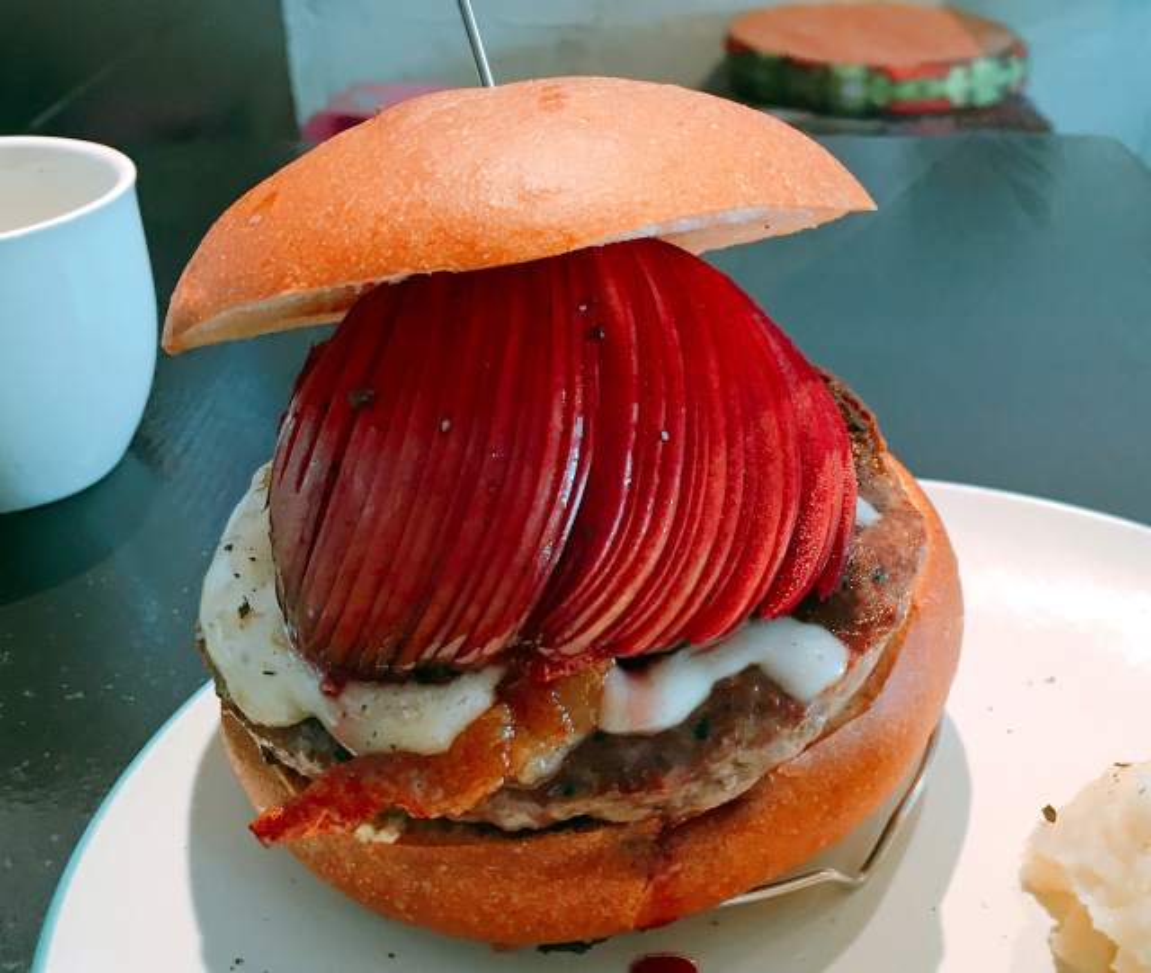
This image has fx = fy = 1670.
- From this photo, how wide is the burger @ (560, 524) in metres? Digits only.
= 0.112
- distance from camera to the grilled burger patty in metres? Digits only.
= 0.269
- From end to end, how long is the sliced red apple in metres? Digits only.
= 0.092
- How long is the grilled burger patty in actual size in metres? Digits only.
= 0.107
